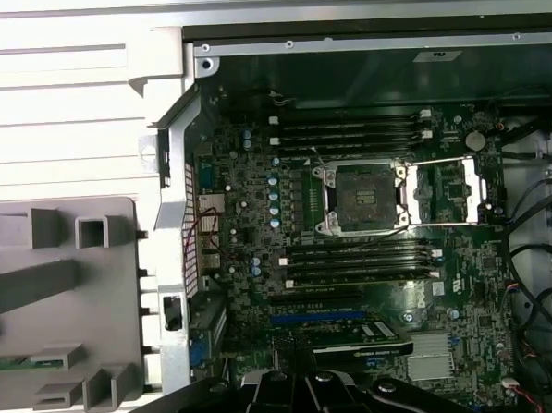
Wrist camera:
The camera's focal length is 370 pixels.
Input: Could you estimate how far point [432, 227] is from the camera?
Output: 36.7 cm.
Input: What's the depth of the socket at [361, 196] in this frame?
Output: 36.3 cm.
Input: What distance separates point [457, 328] from the camera?
Output: 36.6 cm.
